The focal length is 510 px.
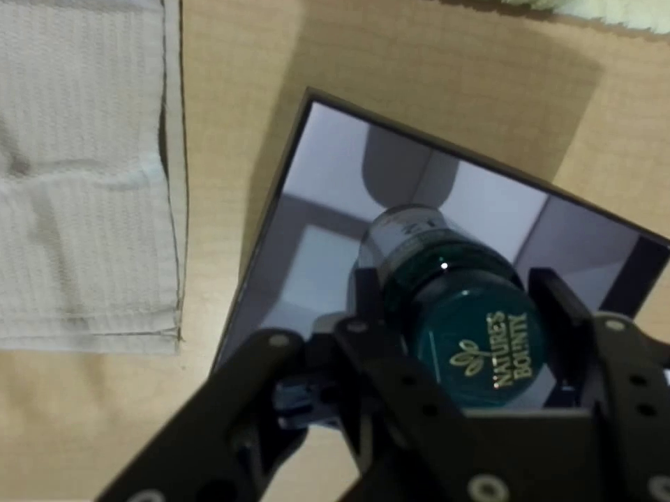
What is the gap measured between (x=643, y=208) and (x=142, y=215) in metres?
0.29

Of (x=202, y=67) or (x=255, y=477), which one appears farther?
(x=202, y=67)

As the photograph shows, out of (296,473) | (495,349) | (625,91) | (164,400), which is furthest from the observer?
(296,473)

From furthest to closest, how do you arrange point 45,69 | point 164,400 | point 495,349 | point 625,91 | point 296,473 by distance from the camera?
1. point 296,473
2. point 164,400
3. point 625,91
4. point 45,69
5. point 495,349

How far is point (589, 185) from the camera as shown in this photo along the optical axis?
0.29 metres

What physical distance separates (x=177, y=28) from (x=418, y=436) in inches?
9.19

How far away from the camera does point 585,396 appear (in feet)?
0.40

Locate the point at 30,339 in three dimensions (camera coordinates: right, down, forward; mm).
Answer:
(-170, 50, 298)

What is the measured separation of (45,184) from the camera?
0.27m

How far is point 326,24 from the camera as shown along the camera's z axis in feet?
0.84

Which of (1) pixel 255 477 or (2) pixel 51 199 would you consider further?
(2) pixel 51 199

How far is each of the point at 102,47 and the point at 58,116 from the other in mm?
41

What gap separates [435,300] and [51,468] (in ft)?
1.01

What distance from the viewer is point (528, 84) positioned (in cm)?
27.2

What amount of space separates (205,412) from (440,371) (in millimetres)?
70

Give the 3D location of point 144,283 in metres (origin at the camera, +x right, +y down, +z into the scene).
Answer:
(-0.105, 0.018, 0.290)

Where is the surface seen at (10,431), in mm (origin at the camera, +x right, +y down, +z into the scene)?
(-195, 109, 321)

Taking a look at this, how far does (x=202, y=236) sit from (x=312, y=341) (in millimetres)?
178

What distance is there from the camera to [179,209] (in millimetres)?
280

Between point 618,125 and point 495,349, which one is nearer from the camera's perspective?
point 495,349

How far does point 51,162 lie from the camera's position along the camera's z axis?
26.5 centimetres

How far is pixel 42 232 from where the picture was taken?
10.90 inches

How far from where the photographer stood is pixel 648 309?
324 mm
